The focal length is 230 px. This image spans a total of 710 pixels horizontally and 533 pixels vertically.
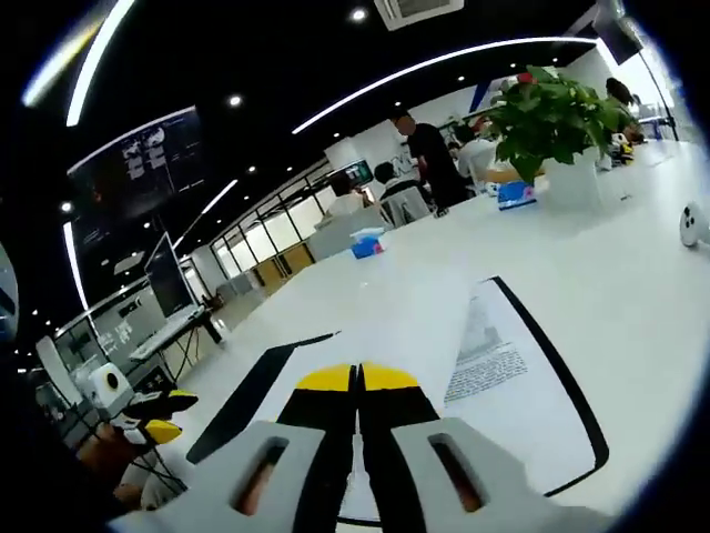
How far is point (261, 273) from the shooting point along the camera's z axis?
5.277 metres

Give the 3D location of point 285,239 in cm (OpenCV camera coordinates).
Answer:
(-164.1, -56.9, 527.6)

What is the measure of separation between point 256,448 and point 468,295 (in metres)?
0.334

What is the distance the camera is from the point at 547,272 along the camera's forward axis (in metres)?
0.253

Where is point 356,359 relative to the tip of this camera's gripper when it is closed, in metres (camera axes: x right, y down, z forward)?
(-0.010, 0.079, 0.183)

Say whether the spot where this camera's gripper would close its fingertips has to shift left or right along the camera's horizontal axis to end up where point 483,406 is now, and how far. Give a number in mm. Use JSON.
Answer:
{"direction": "right", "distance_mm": 94}

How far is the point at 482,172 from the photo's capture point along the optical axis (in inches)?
73.09

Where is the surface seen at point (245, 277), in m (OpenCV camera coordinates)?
(-2.573, 0.312, 5.035)

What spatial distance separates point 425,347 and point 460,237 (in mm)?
411

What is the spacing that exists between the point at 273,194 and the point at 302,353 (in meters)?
5.389

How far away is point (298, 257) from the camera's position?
209.24 inches

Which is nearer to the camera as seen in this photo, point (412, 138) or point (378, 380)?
point (378, 380)

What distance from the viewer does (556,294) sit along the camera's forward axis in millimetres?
207

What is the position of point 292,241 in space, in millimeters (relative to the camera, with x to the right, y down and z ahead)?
(-1478, -515, 5285)

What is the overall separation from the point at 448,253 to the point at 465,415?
1.372 feet

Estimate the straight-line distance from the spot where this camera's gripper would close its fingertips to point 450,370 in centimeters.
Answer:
12.7

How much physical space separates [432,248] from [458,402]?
1.624 feet

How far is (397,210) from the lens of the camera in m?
2.142

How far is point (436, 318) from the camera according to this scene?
307mm

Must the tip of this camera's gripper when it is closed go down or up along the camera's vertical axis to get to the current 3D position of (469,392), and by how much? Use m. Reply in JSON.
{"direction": "down", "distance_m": 0.059}

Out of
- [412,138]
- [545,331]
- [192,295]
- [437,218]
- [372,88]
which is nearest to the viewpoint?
[545,331]

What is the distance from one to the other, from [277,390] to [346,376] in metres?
0.290

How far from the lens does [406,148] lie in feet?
14.857

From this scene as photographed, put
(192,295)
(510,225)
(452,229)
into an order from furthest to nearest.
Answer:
1. (452,229)
2. (192,295)
3. (510,225)

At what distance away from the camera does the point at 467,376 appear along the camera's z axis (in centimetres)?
18.6

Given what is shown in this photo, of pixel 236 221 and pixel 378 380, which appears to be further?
pixel 236 221

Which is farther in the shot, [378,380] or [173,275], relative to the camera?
[173,275]
